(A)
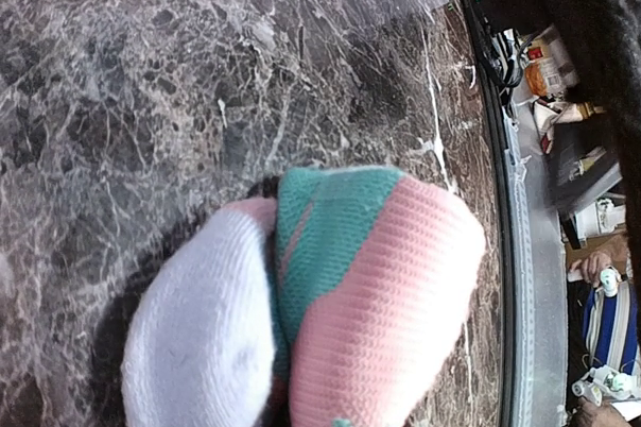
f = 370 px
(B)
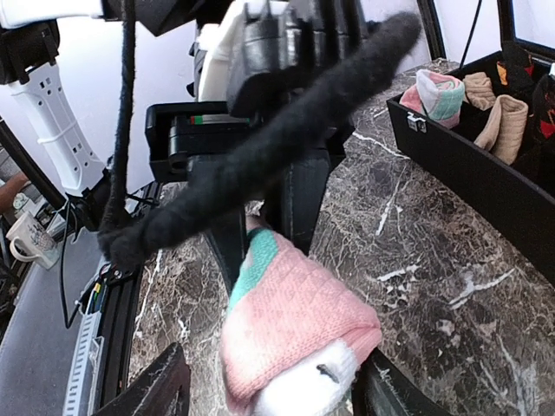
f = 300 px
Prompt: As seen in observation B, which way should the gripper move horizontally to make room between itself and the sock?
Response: Left

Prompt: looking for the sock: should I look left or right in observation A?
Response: Left

